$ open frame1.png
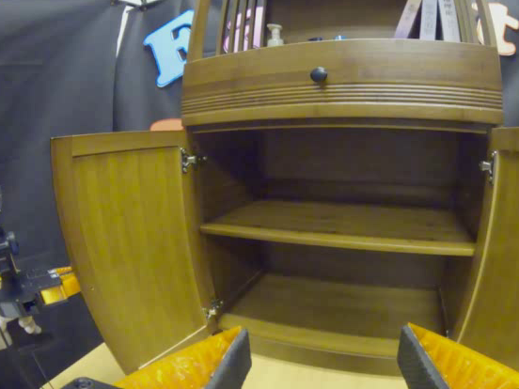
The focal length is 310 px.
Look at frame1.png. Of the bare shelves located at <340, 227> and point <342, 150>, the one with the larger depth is point <342, 150>.
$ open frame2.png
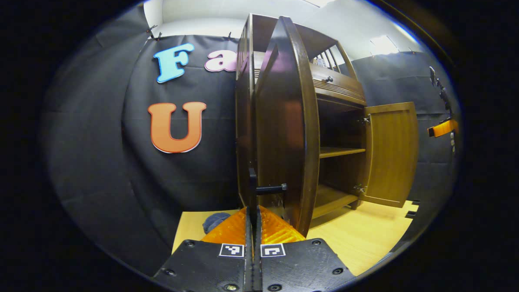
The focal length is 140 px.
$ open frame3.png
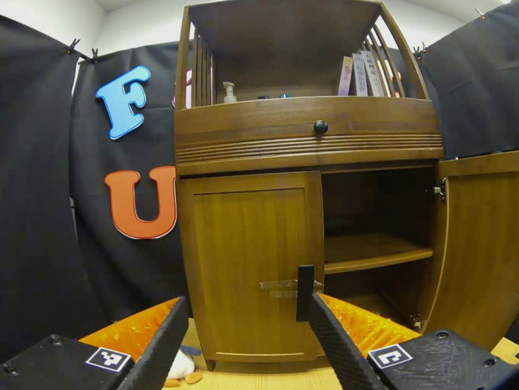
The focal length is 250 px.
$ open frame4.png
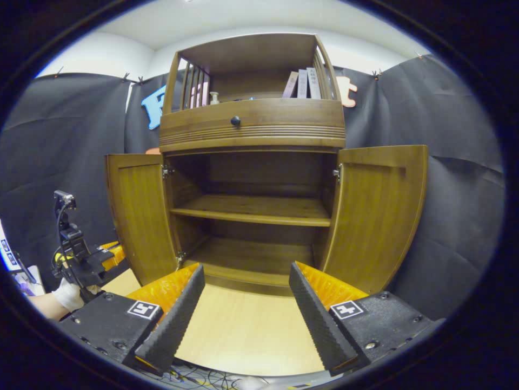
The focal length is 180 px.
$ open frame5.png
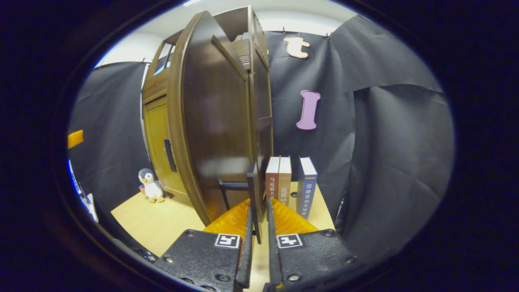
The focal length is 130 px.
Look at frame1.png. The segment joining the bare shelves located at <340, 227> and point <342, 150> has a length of 36cm.
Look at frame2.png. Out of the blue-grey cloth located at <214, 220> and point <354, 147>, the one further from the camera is point <354, 147>.
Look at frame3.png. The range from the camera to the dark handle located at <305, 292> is 42cm.
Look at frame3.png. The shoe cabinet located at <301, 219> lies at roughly 44cm from the camera.
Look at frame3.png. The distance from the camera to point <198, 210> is 45cm.
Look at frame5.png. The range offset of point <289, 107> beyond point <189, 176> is 76cm.
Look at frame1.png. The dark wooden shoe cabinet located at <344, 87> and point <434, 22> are 40cm apart.
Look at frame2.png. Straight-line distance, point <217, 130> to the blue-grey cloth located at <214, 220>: 51cm.
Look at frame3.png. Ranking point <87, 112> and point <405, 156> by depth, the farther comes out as point <87, 112>.
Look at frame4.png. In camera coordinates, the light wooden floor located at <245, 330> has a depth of 40cm.
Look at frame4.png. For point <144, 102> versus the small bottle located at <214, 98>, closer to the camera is the small bottle located at <214, 98>.
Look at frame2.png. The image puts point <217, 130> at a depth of 68cm.
